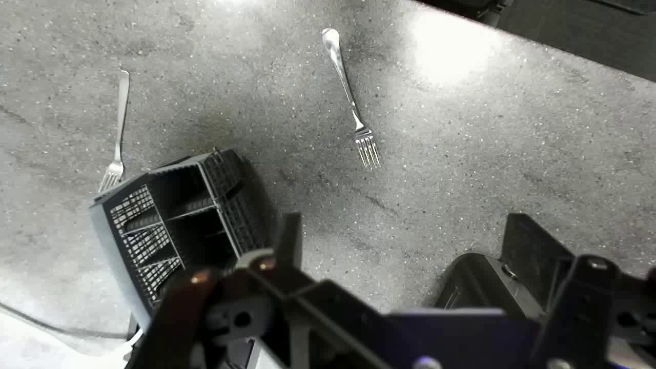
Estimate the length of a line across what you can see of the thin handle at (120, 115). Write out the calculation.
True span ≈ 13.4 cm
Opposite edges: (117, 160), (125, 70)
Span in pixels = √((125 − 117)² + (160 − 70)²) = 90 px
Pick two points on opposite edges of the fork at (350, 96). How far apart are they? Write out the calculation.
True span ≈ 20.2 cm
Opposite edges: (327, 28), (374, 167)
Span in pixels = √((374 − 327)² + (167 − 28)²) = 147 px
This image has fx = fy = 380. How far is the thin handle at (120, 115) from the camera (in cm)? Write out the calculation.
Distance from the camera = focal length × true span ÷ span in pixels = 380 × 13.4 ÷ 90 = 56.6 cm
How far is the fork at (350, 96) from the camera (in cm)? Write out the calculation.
Distance from the camera = focal length × true span ÷ span in pixels = 380 × 20.2 ÷ 147 = 52.2 cm
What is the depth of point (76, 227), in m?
0.615
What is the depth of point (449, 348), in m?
0.083
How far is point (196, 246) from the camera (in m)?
0.509
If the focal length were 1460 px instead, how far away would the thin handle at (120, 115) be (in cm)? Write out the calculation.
Distance from the camera = focal length × true span ÷ span in pixels = 1460 × 13.4 ÷ 90 = 217.4 cm
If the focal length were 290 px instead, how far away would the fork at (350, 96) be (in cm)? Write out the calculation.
Distance from the camera = focal length × true span ÷ span in pixels = 290 × 20.2 ÷ 147 = 39.9 cm
